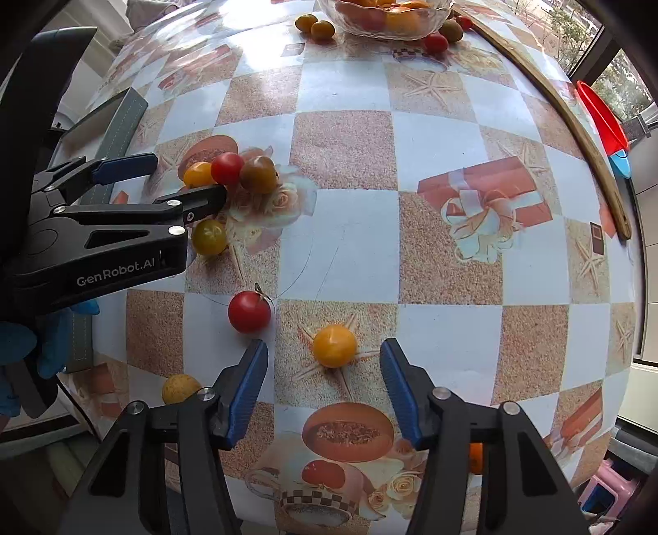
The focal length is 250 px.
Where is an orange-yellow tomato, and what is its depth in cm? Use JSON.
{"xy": [334, 344], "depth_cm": 11.9}
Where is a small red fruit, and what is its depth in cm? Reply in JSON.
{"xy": [227, 164], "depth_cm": 13.2}
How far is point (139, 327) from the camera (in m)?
0.154
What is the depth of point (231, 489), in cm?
12.7
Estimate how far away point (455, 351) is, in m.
0.125
